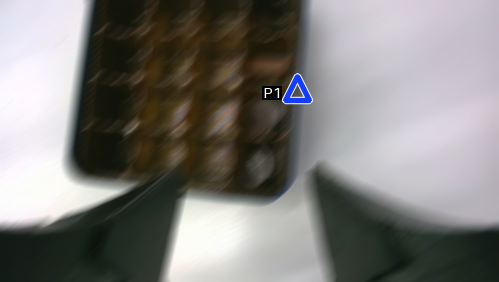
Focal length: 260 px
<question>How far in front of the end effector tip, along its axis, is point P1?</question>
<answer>70 mm</answer>
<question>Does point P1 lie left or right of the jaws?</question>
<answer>right</answer>
